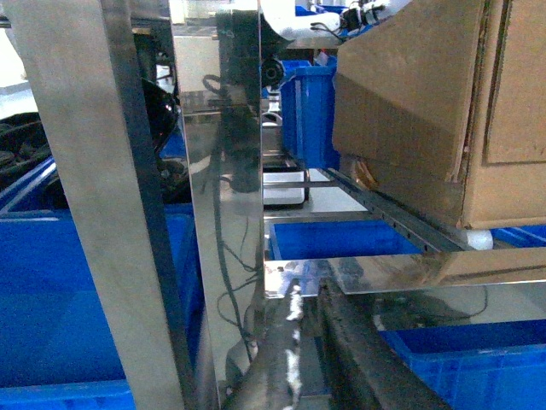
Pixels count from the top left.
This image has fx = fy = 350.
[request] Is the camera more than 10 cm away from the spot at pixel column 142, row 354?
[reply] Yes
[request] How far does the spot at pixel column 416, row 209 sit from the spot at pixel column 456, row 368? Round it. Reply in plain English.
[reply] 29 cm
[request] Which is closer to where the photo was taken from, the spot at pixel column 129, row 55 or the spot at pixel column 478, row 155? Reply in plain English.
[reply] That's the spot at pixel column 129, row 55.
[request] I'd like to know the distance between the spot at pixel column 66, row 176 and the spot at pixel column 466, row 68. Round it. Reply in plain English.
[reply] Around 27 cm, point to point.
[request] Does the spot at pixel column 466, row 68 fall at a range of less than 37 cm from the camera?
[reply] Yes
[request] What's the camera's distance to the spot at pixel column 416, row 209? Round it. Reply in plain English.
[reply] I'd say 35 cm.
